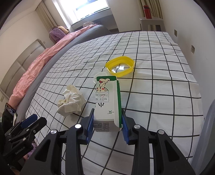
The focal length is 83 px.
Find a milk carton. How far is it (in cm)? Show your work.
Pixel: (107, 103)
Edges: (95, 104), (121, 103)
Size in pixels = sqrt((121 - 95)^2 + (104 - 103)^2) = 26 px
True size: about 3.5 cm
Depth = focal length * true size / size in pixels = 83 * 3.5 / 26 = 11.2 cm
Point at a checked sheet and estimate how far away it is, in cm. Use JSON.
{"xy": [161, 83], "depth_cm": 15.0}
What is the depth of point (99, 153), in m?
0.113
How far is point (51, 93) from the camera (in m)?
0.283
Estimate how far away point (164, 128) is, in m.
0.101
